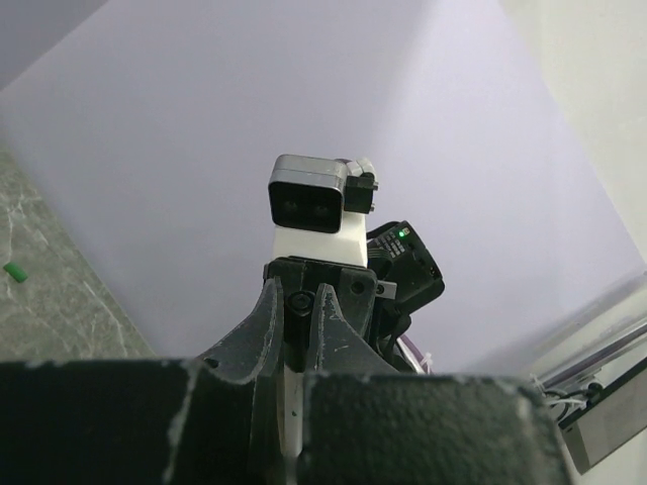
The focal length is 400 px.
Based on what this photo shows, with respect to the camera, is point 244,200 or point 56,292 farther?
point 244,200

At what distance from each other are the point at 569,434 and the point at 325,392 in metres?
0.704

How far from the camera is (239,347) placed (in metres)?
0.085

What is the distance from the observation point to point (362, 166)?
0.785 feet

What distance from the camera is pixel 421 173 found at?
0.724 m

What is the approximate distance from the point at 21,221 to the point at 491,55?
0.840 meters

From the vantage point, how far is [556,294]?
0.746m

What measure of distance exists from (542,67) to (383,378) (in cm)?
84.4

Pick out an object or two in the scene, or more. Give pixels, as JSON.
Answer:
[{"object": "small green cap", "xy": [13, 271]}]

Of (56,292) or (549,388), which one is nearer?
(56,292)

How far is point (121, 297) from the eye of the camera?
2.474 feet

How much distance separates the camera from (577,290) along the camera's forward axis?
0.745 meters

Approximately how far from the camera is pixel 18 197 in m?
0.657

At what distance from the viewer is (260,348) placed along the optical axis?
8.5 cm

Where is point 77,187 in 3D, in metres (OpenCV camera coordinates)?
(-0.469, -0.111, 0.752)

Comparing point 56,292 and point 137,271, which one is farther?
point 137,271

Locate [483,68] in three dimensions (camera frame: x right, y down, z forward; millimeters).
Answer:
(287, -314, 696)

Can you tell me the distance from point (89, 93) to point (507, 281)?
86.1cm
